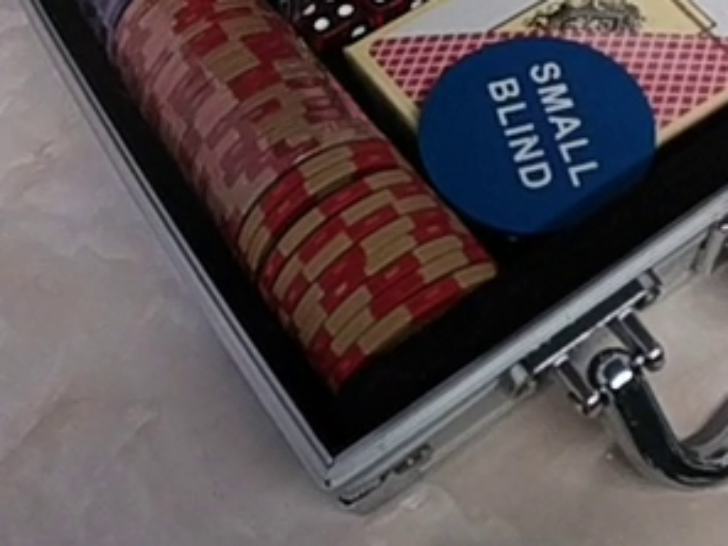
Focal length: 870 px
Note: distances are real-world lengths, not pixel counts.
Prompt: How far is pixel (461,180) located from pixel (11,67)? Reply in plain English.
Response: The Euclidean distance from pixel (461,180) to pixel (11,67) measures 16.1 cm.

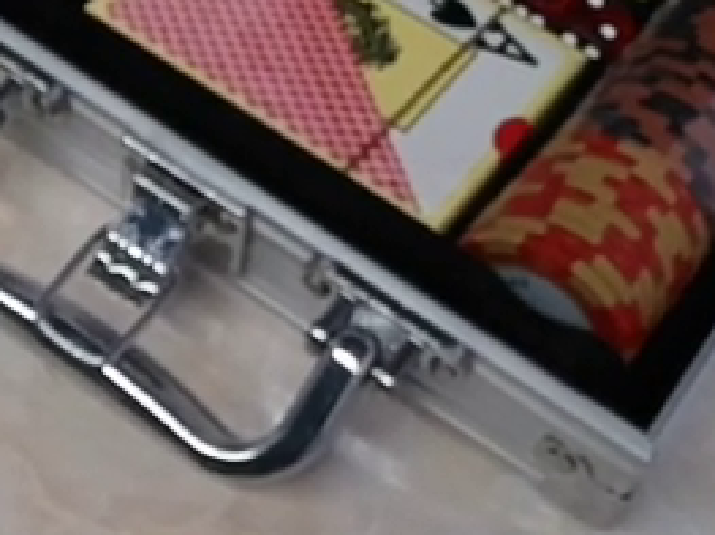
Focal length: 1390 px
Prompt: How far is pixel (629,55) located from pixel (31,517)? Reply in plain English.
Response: The Euclidean distance from pixel (629,55) to pixel (31,517) measures 15.3 cm.

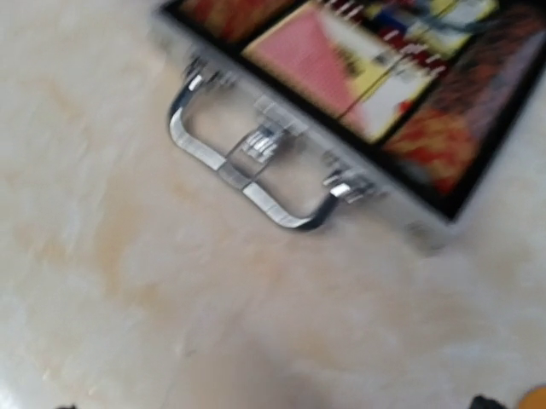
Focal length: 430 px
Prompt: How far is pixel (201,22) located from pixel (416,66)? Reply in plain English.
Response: The Euclidean distance from pixel (201,22) to pixel (416,66) measures 12.7 cm.

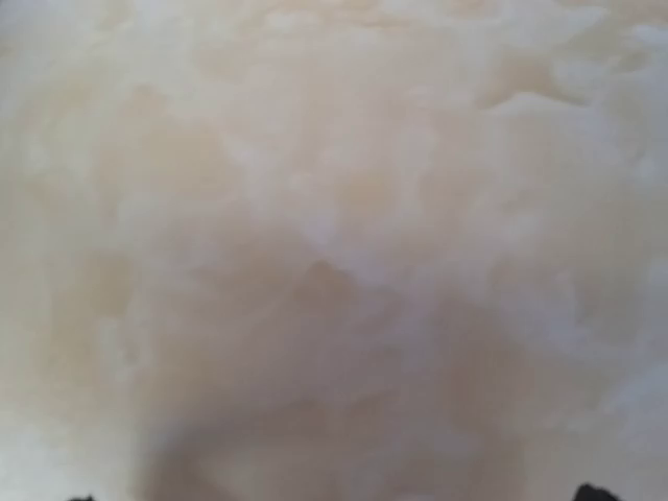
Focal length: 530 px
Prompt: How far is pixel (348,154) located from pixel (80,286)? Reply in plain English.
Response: The Euclidean distance from pixel (348,154) to pixel (80,286) measures 6.6 cm.

